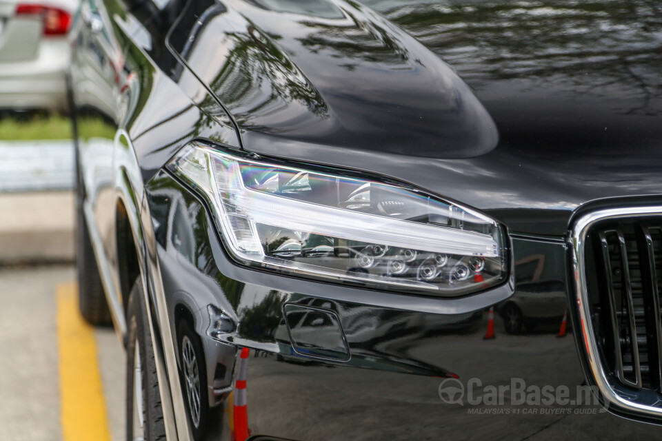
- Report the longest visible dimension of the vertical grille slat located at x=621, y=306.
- approximately 0.9 feet
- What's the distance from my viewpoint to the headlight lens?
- approximately 6.6 feet
